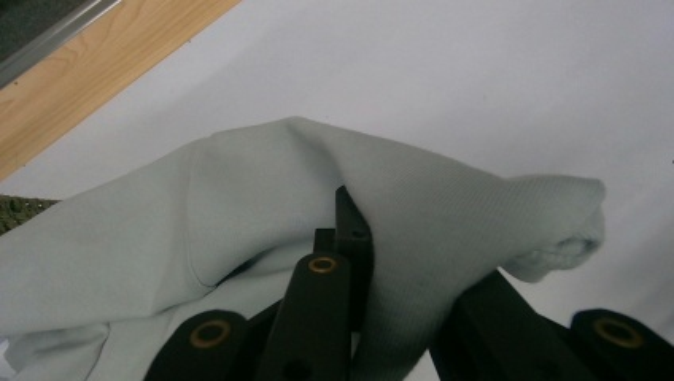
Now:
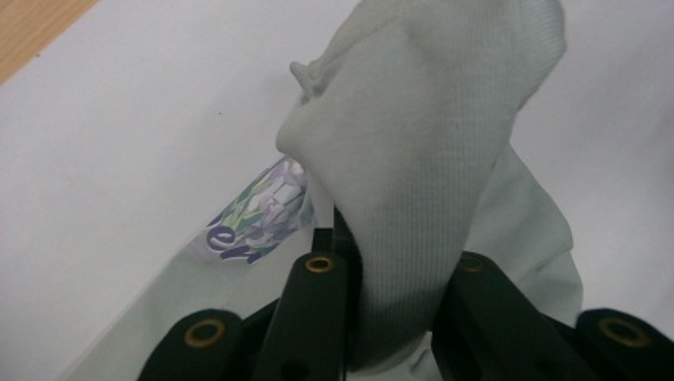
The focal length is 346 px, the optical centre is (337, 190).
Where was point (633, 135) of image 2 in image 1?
[653, 204]
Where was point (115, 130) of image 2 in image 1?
[243, 115]
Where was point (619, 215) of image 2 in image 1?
[622, 264]
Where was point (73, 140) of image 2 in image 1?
[210, 116]
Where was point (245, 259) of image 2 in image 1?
hidden
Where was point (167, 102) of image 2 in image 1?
[287, 100]
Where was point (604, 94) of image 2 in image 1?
[640, 166]
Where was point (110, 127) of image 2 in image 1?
[239, 112]
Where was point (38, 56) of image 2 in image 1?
[190, 41]
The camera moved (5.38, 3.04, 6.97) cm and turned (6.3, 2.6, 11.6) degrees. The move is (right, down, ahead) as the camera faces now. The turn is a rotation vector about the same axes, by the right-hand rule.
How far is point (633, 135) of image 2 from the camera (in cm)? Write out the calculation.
In image 1: (653, 204)
Lens distortion: small
Corrected for the turn = (653, 204) rotated by (-6.3, -2.6, -11.6) degrees = (626, 181)
Disparity in y = 181 - 135 = 46 px
Pixels from centre = 181 - 190 = -9 px
Depth = (focal length * move down - pixels from centre * move ahead) / disparity = (346 * 3.04 - (-9) * 6.97) / 46 = (1051.84 - (-62.73)) / 46 = 1114.57 / 46 = 24.2 cm
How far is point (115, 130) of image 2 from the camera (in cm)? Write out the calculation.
In image 1: (243, 115)
Lens distortion: small
Corrected for the turn = (243, 115) rotated by (-6.3, -2.6, -11.6) degrees = (218, 175)
Disparity in x = 218 - 115 = 103 px
Pixels from centre = 218 - 337 = -119 px
Depth = (focal length * move right - pixels from centre * move ahead) / disparity = (346 * 5.38 - (-119) * 6.97) / 103 = (1861.48 - (-829.43)) / 103 = 2690.91 / 103 = 26.1 cm
